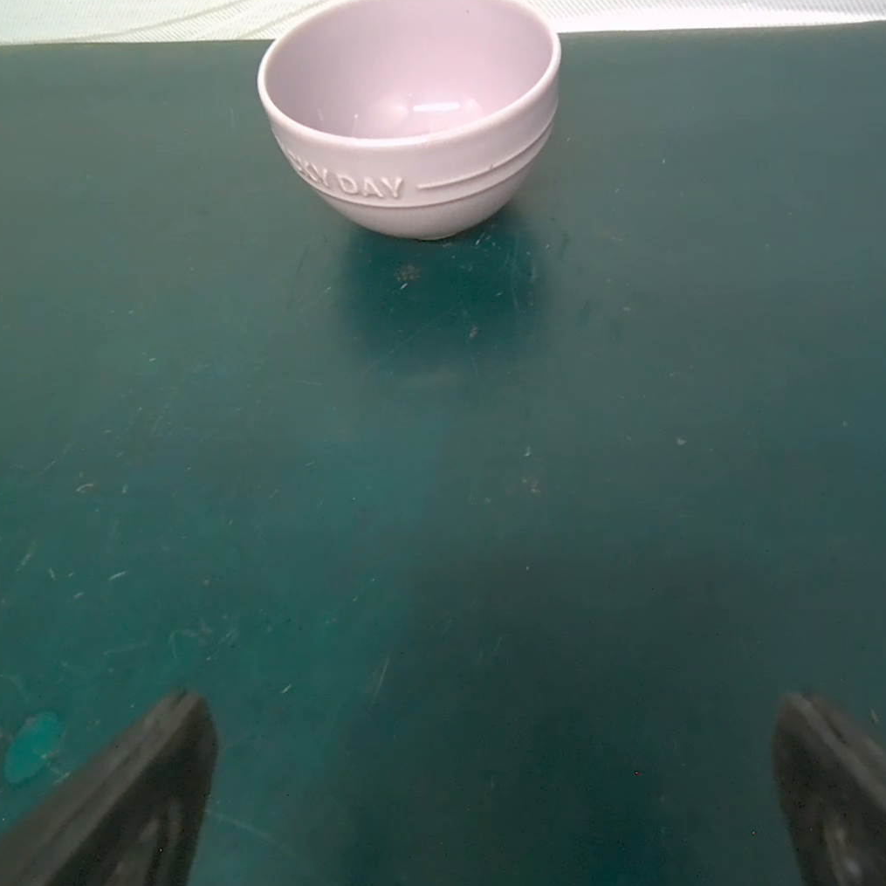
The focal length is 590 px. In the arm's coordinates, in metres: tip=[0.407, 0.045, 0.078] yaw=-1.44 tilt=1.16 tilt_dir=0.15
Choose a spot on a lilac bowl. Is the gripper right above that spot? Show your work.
Lilac bowl: at (408, 88)
Going straight down, the gripper lands at: (485, 798)
Offset right in the image ≈ -0.035 m
Offset up in the image ≈ 0.256 m
Image right, in the arm's axes = (cos(yaw), sin(yaw)) = (cos(-1.44), sin(-1.44)) = (0.130, -0.991)
Image up, in the arm's axes = (-sin(yaw), cos(yaw)) = (0.991, 0.130)
Move = offset right × image right + offset up × image up = -0.035 × (0.130, -0.991) + 0.256 × (0.991, 0.130) = (0.249, 0.068) m
New position = tip + move = (0.407, 0.045) + (0.249, 0.068) = (0.656, 0.113) m
Length of the move = √(0.249² + 0.068²) = 0.258 m
Lined up (within 0.02 m)? 0.258 ≥ 0.02, so no
